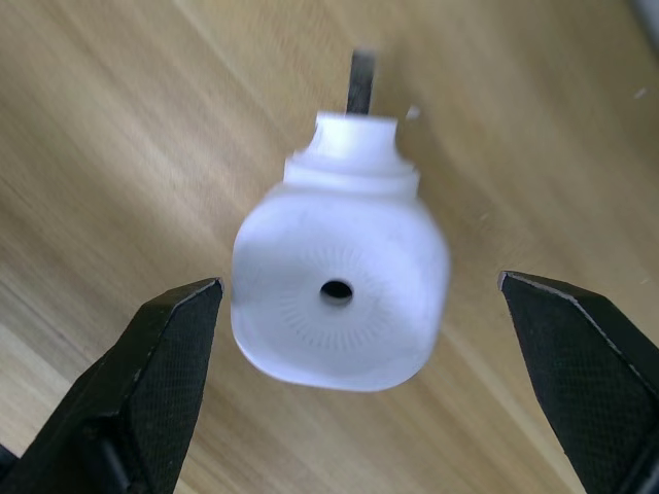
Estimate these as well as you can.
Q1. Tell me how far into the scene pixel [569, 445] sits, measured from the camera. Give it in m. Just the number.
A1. 0.076

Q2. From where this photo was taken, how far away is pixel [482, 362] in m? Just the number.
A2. 0.145

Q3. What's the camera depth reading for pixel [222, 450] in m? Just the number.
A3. 0.162

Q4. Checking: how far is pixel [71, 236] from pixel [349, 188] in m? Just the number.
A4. 0.103

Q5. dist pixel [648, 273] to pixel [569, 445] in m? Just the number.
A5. 0.085

